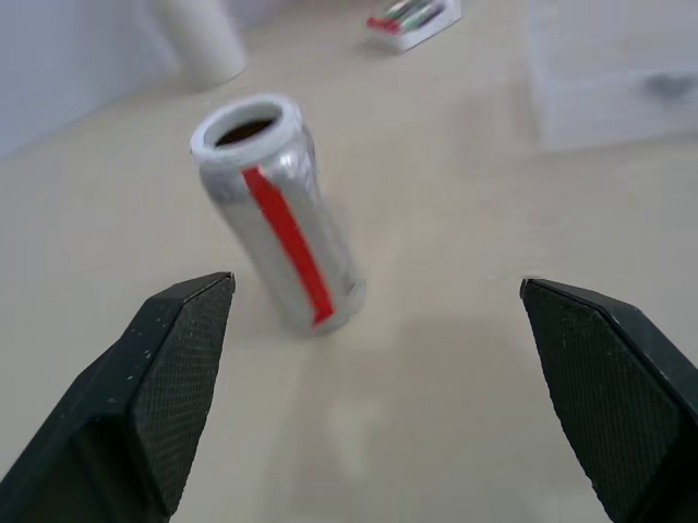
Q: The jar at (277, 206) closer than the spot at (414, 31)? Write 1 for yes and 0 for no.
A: 1
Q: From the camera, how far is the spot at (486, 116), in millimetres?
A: Around 283mm.
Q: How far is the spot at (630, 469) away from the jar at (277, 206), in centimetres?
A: Somewhere around 12.6cm.
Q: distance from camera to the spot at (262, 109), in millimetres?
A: It's roughly 162mm from the lens.
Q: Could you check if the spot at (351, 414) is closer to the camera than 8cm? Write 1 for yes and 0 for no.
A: 0
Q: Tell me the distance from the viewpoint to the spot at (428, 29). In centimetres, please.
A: About 39.4cm from the camera.
